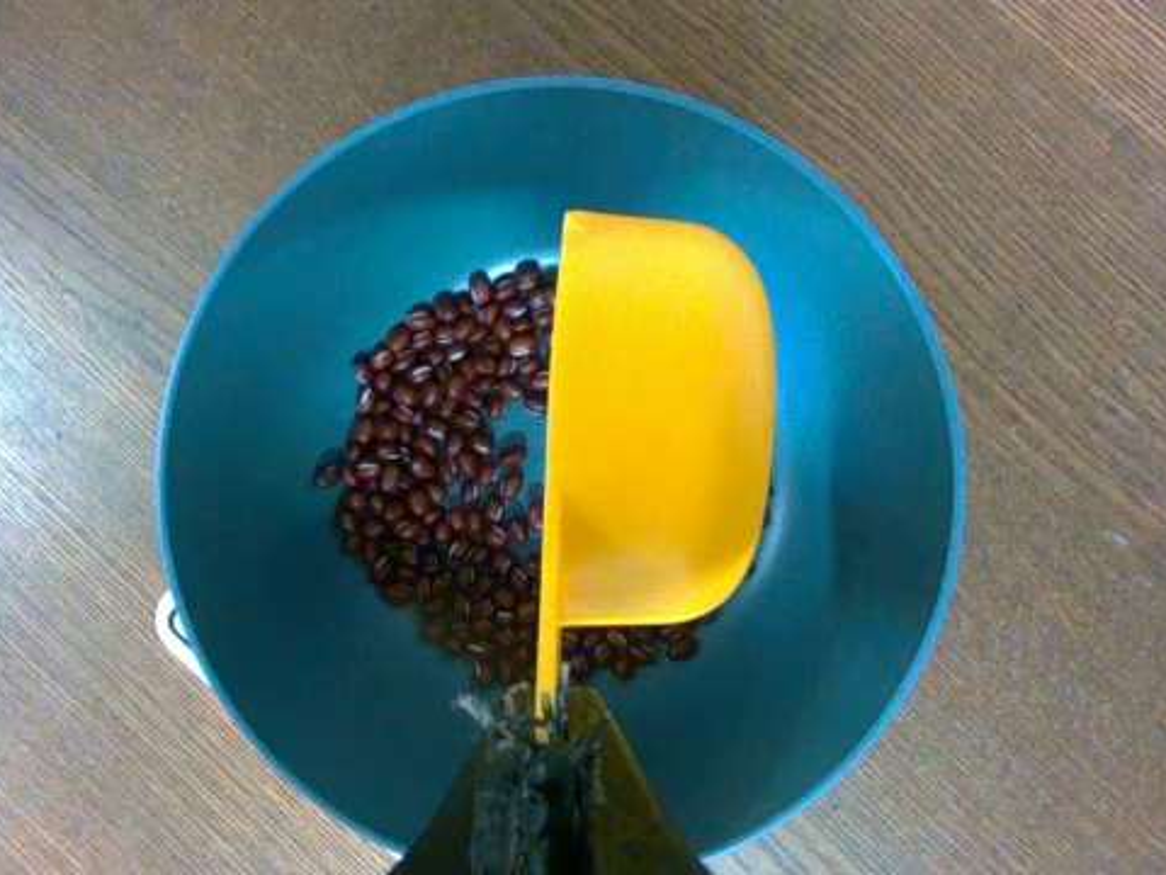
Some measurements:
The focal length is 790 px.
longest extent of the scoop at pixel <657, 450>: 0.06 metres
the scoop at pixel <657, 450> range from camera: 0.10 metres
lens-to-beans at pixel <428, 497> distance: 0.22 metres
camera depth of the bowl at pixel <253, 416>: 0.19 metres
